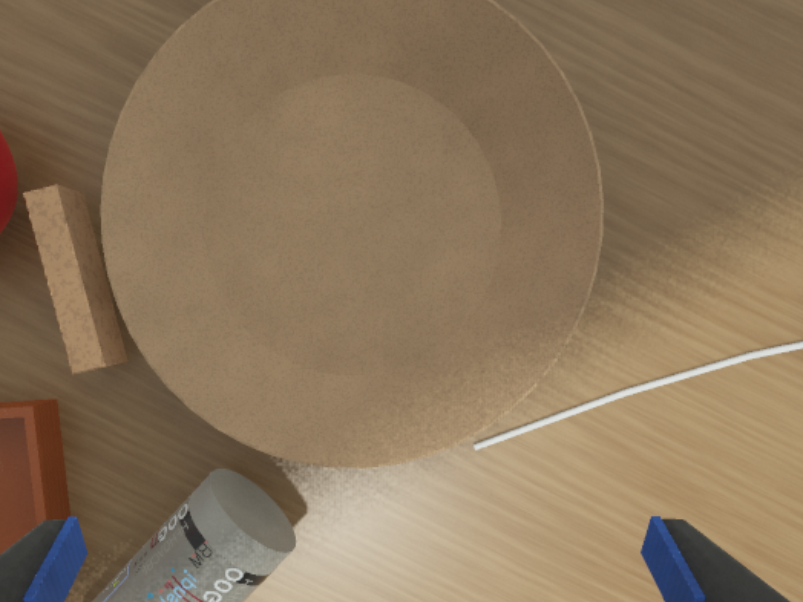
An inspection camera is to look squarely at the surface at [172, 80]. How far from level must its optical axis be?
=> 55 deg.
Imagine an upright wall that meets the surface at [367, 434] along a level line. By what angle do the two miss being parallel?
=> 56 deg.
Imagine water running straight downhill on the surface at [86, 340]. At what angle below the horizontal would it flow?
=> 1 deg.
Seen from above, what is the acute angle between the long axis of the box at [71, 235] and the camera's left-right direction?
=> 77 deg.
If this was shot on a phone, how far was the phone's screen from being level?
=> 1 deg.
